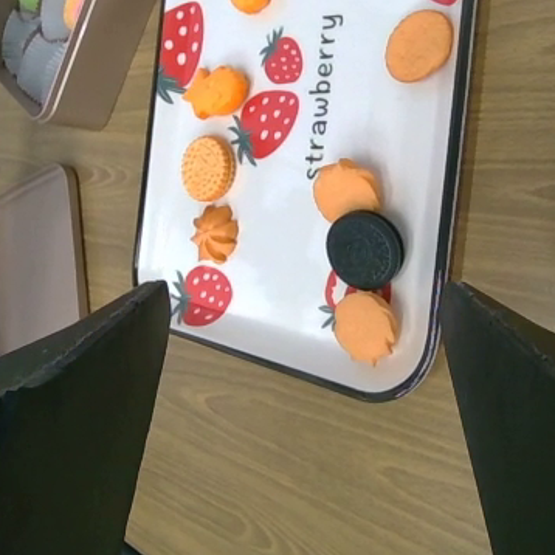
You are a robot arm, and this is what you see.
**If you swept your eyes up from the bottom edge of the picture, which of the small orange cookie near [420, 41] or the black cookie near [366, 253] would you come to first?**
the black cookie

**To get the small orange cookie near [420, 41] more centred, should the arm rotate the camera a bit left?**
no

